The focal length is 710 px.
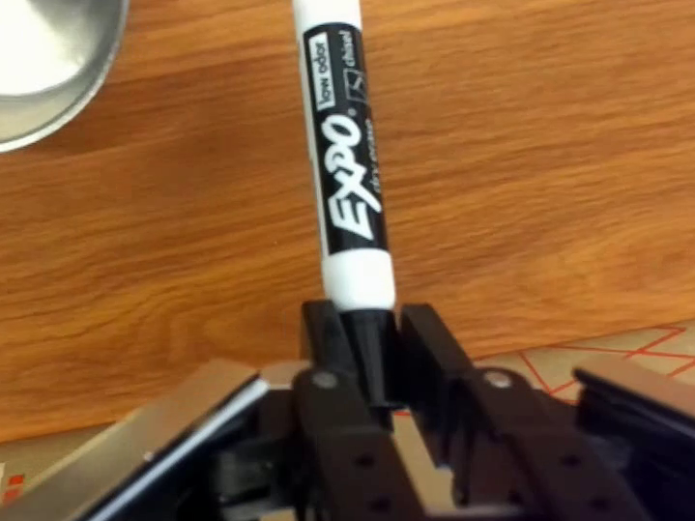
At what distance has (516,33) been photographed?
0.285 meters

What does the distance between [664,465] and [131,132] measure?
0.216m

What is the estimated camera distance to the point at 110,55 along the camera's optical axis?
0.187 m

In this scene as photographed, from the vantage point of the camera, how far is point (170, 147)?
0.275 metres

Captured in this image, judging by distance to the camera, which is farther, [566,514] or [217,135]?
[217,135]

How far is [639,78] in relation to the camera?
303 millimetres

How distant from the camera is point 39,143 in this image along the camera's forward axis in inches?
10.40

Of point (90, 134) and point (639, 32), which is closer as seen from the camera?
point (90, 134)

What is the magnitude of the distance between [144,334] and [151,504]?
21.7cm

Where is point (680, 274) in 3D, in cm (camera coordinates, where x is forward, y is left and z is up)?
(34.8, -15.1, -0.7)

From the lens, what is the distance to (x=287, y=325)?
0.319 m

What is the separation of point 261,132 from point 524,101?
4.18 inches

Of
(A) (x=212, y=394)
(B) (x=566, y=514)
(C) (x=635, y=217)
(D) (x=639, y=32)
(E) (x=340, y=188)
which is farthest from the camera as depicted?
(C) (x=635, y=217)

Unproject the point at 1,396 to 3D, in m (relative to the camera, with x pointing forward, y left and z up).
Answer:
(0.307, 0.158, -0.062)

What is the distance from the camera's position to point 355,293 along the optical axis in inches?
6.63

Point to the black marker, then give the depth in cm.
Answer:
[344,144], 17.7 cm

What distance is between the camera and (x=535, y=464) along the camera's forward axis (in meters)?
0.100

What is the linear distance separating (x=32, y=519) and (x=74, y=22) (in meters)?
0.196
